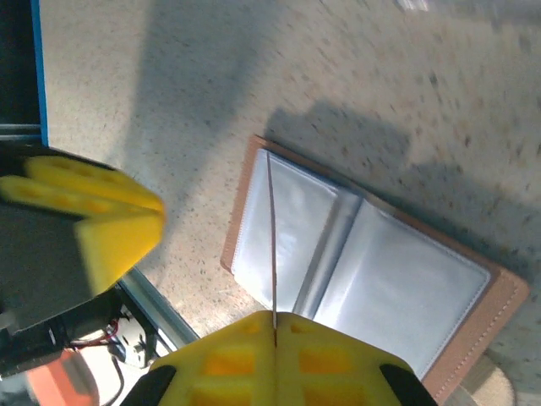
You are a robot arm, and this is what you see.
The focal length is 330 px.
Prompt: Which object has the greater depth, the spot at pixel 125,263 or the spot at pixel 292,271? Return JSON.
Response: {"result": "spot at pixel 292,271"}

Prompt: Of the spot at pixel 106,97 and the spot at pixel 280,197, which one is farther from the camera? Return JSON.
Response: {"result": "spot at pixel 106,97"}

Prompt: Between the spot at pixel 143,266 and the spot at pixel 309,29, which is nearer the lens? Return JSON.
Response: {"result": "spot at pixel 309,29"}

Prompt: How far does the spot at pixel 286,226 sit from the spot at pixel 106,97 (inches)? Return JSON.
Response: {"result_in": 10.8}

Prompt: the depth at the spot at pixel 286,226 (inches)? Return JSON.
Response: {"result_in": 7.6}

